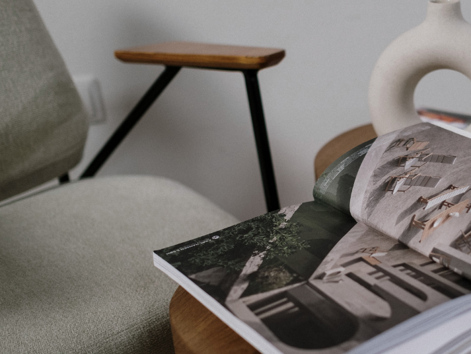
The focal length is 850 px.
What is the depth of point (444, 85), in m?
1.718
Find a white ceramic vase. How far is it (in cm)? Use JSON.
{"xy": [450, 55], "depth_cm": 103.6}
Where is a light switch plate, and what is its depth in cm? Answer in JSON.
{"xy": [91, 97], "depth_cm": 158.6}
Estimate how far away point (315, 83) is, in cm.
167.4
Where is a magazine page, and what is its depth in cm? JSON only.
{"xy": [316, 286], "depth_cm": 80.1}
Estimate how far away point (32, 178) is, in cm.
121.7
